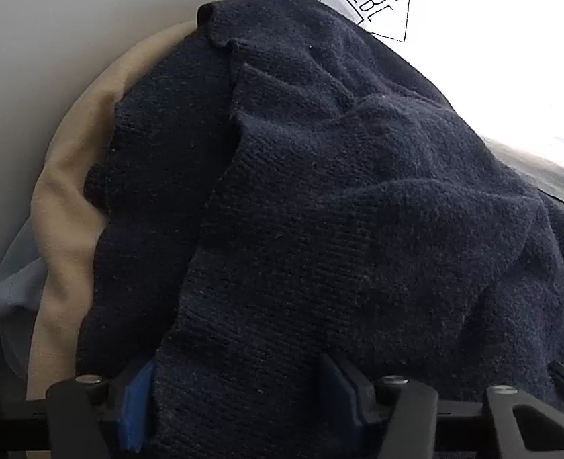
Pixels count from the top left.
Along the camera's viewing axis, the surface at (216, 376) is 13.7 centimeters out.
Measured from the camera, the surface at (366, 335) is 15.7 centimeters away.
Between the surface at (429, 50) and the surface at (538, 416), the lens is nearest to the surface at (538, 416).
Measured from the camera, the farther of the surface at (200, 311) and the surface at (557, 126) is the surface at (557, 126).
The estimated depth of the surface at (313, 322) from the camera is 15.3 centimeters.
distance from the surface at (216, 376) to the surface at (429, 50) is roughly 40.3 centimeters
The actual distance between the surface at (538, 416) and the surface at (557, 126) is close to 43.1 centimeters.
